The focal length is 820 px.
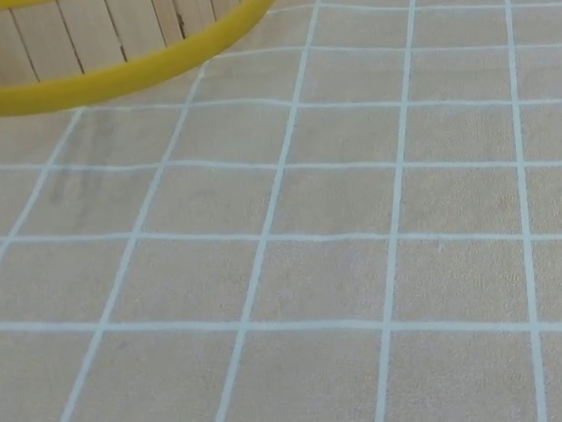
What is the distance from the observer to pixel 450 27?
1.274ft

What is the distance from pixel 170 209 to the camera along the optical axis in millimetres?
326

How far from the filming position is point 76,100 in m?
0.383

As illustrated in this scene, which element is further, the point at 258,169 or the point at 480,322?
the point at 258,169

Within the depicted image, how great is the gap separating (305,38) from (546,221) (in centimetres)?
16.4

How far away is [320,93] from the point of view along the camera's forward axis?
14.39 inches

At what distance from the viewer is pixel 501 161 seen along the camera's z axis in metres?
0.316

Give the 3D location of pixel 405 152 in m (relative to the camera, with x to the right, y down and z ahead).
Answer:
(0.050, -0.024, 0.329)

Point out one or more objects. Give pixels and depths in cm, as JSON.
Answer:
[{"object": "steamer", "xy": [52, 28], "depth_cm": 36.0}]

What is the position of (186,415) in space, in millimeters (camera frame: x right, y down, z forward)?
(-28, 62, 258)

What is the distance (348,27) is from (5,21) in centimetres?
15.2

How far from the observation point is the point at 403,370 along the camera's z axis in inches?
10.05

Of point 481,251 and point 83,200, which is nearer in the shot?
point 481,251

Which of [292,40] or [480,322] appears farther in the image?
[292,40]

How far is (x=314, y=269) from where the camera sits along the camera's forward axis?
29.2cm

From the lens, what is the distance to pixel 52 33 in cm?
36.2

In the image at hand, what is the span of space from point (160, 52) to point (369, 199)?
5.15 inches

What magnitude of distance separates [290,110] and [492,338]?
0.146 meters
